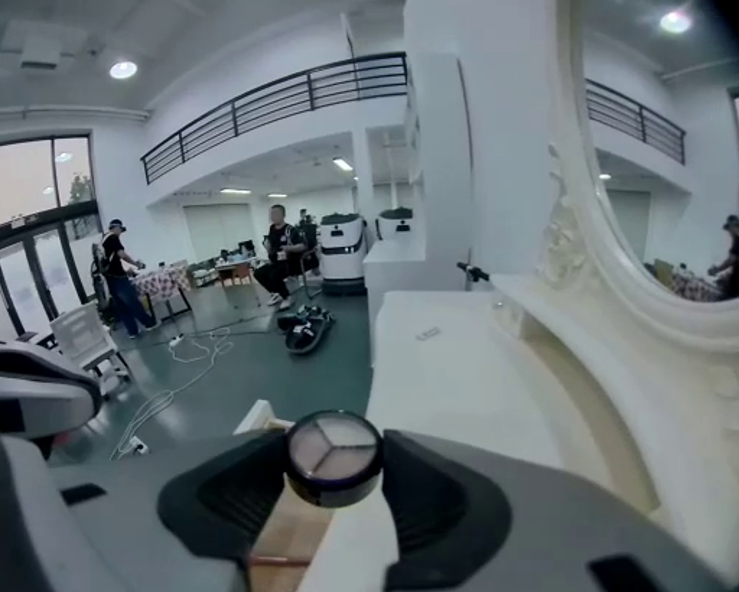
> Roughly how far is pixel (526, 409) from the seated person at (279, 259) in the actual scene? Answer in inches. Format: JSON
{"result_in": 109.4}
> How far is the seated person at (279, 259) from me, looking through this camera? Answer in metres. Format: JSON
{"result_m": 2.602}
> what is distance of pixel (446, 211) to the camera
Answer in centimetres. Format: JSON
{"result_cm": 114.9}
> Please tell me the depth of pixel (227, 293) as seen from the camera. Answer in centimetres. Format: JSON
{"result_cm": 355.1}
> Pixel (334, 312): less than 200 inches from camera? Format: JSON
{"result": true}
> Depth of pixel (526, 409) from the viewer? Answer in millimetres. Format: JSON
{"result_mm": 265}
